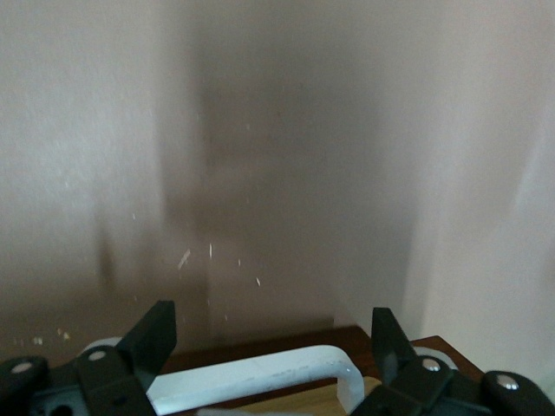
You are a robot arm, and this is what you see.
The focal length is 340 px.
**Question:** Pick the nearer of point column 288, row 315 and point column 33, row 39.
**Answer:** point column 33, row 39

**Question:** Could you tell me how far apart point column 182, row 152 and point column 401, row 125 really are? (in cm)
**Answer:** ~17.7 centimeters

**Question:** At what distance from the camera does point column 440, row 106 appear? (in cm)
**Answer:** ~28.2 centimeters

**Question:** Where along the depth axis is point column 401, row 125, counting from the camera? (in cm)
**Answer:** ~27.8 centimeters

